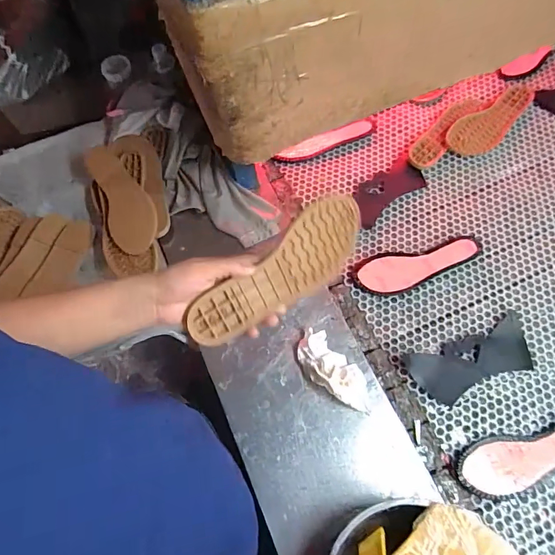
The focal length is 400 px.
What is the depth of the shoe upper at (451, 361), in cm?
64.5
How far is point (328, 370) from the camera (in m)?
0.594
